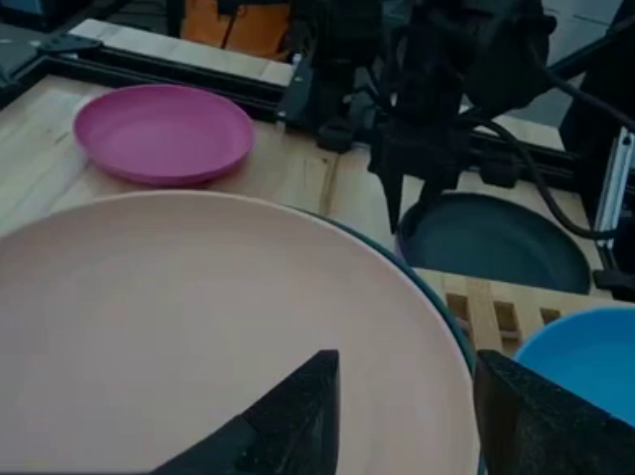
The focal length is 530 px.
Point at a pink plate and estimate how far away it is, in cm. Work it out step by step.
Position in the image: (162, 134)
Endpoints: (75, 136), (253, 136)
Apparent span = 253 − 75 = 178 px
Real span ≈ 19.4 cm
Distance = focal length × real span ÷ apparent span = 530 × 19.4 ÷ 178 = 57.8 cm
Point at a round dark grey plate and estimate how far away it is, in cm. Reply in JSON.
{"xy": [470, 235], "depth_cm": 60.2}
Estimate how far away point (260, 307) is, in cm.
24.3
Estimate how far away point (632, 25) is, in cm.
60.7
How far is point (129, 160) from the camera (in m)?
0.582
